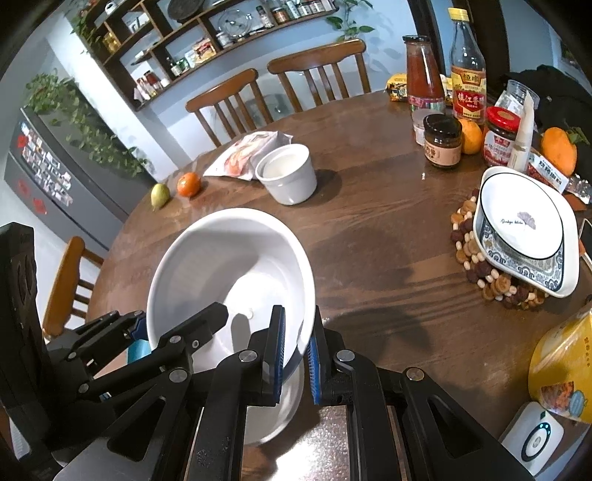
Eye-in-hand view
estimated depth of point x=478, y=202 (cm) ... 18
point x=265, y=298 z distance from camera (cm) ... 15
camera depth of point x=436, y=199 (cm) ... 25
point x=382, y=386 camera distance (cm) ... 7
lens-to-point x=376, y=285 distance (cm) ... 23
